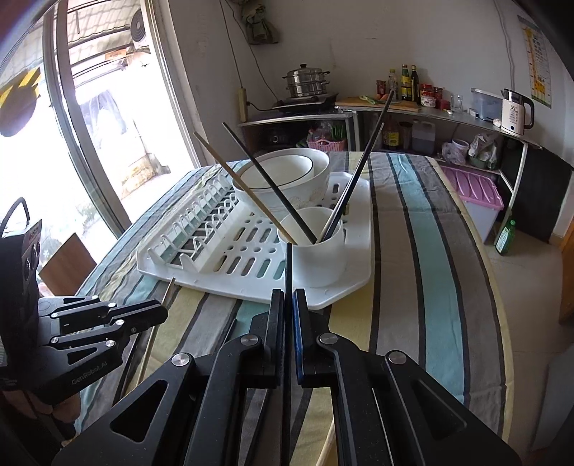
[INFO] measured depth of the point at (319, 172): 30.6 cm
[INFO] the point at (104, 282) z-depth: 33.4 cm
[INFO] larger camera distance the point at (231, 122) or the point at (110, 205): the point at (231, 122)
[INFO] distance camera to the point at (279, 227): 22.7 cm
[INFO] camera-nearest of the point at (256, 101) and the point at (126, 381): the point at (126, 381)
